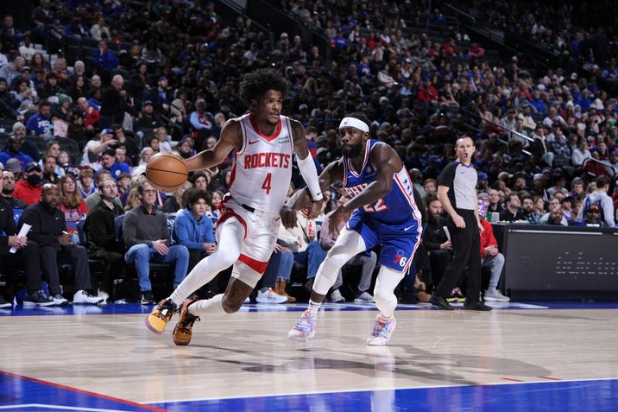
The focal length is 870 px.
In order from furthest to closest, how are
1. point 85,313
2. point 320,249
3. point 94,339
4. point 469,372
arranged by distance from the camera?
1. point 320,249
2. point 85,313
3. point 94,339
4. point 469,372

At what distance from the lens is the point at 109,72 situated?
16242 millimetres

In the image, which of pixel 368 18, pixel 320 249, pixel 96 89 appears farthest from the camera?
pixel 368 18

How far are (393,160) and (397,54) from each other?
55.7 feet

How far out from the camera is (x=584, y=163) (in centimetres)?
1886

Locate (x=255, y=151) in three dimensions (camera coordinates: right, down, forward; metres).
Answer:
(-0.37, -0.38, 6.08)

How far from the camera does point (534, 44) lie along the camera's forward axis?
28.7 m

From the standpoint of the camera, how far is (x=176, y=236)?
412 inches

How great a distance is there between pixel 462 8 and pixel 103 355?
26399mm

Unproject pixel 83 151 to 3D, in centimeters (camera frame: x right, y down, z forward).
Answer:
(-343, -83, 1318)

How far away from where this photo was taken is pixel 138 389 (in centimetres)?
444

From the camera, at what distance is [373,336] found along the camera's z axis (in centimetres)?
683

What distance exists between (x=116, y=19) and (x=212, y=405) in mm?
16259

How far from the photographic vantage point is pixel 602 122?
2311 centimetres

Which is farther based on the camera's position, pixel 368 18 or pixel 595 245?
pixel 368 18

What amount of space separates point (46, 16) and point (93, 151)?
6232 mm

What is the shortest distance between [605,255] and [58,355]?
9939mm

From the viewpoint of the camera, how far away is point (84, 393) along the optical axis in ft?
14.0

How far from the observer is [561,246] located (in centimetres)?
1295

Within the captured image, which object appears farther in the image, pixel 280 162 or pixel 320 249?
pixel 320 249

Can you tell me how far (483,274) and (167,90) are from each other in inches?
297

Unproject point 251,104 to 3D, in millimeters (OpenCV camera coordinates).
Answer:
(-408, -717, 6160)

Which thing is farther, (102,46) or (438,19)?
(438,19)
